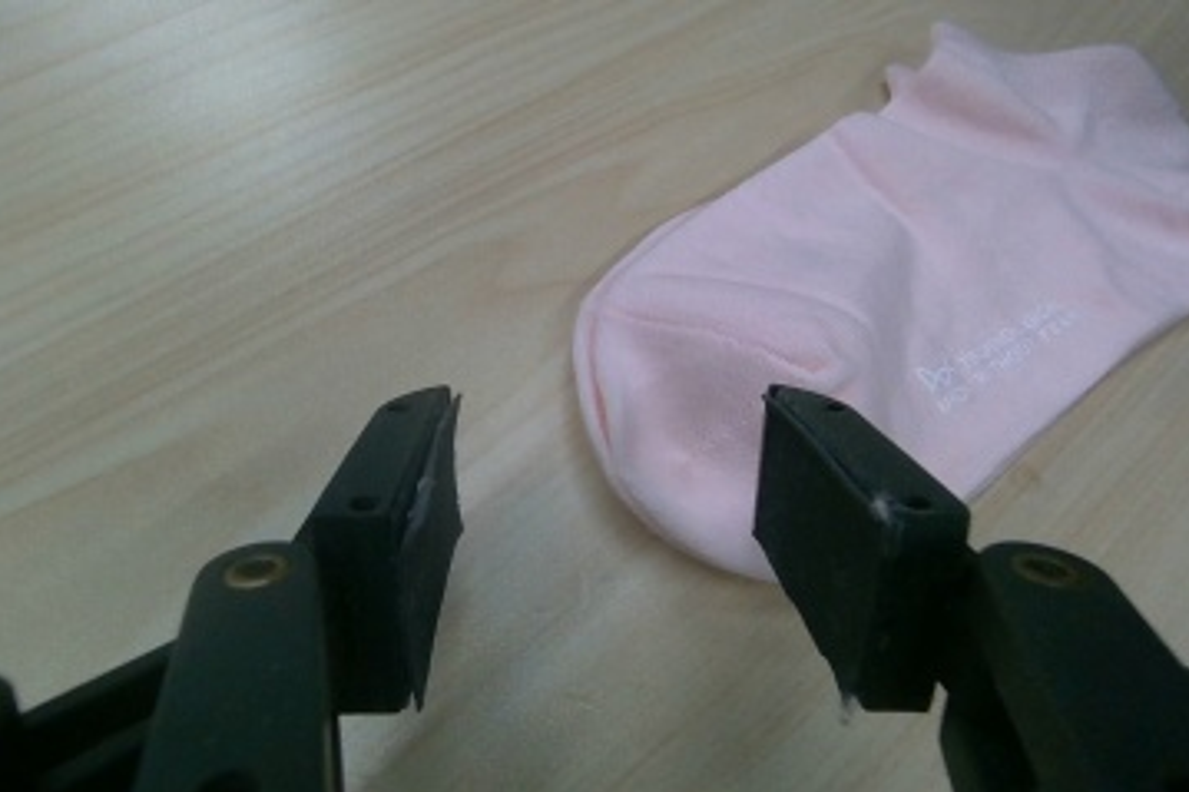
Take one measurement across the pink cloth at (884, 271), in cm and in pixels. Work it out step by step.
Physical size ~ 8.2 cm
Endpoints: (799, 153), (1015, 454)
Size in the image = sqrt((1015 - 799)**2 + (454 - 153)**2) = 370 px
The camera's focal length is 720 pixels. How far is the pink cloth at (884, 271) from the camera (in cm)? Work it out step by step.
Depth = focal length * physical size / size in the image = 720 * 8.2 / 370 = 16.0 cm
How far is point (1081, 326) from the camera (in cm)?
15.8
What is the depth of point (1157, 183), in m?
0.178
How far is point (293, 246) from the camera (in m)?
0.155
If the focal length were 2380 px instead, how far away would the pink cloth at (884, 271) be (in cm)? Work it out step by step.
Depth = focal length * physical size / size in the image = 2380 * 8.2 / 370 = 52.7 cm
